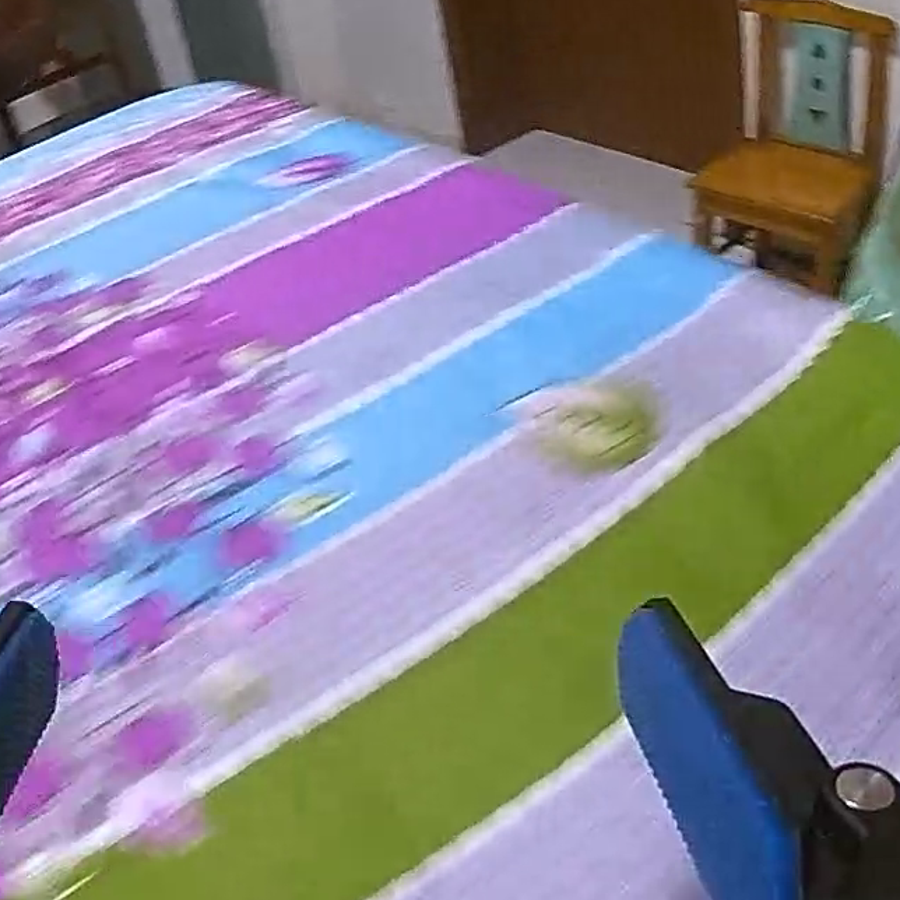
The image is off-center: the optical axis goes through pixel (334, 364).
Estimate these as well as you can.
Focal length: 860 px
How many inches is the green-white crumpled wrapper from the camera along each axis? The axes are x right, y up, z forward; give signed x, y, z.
3.0, -0.5, 9.6
